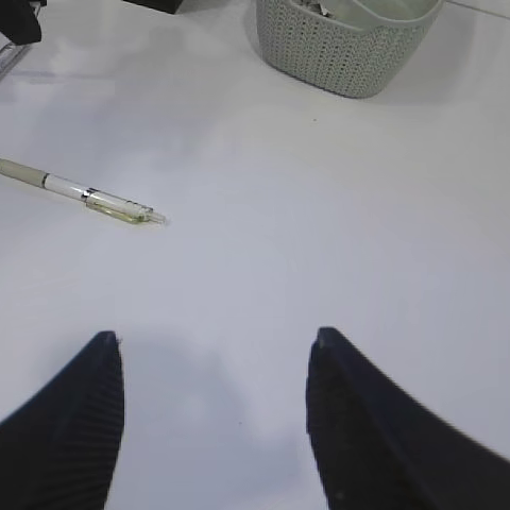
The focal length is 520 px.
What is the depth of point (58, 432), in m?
0.077
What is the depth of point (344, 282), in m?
0.375
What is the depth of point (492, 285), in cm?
38.4
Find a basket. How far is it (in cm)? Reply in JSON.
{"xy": [350, 50], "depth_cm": 43.1}
